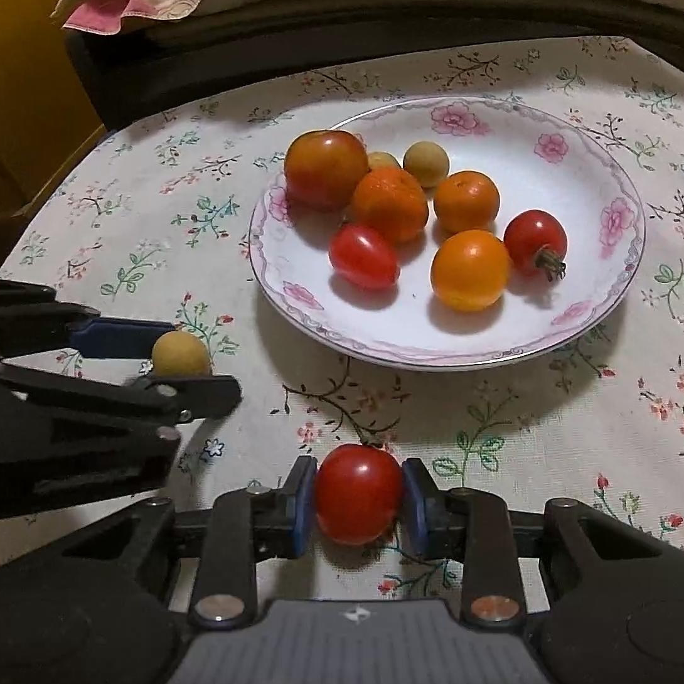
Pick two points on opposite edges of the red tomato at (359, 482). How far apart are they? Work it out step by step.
Real span ≈ 3.1 cm
Edges: (356, 546), (361, 444)
Span in pixels = √((361 − 356)² + (546 − 444)²) = 102 px
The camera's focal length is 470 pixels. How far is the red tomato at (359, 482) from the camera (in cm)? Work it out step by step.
Distance from the camera = focal length × real span ÷ span in pixels = 470 × 3.1 ÷ 102 = 14.3 cm
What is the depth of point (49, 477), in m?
0.098
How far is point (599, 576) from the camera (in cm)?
5.9
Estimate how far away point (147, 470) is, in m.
0.134
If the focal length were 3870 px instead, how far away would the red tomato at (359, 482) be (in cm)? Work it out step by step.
Distance from the camera = focal length × real span ÷ span in pixels = 3870 × 3.1 ÷ 102 = 117.6 cm
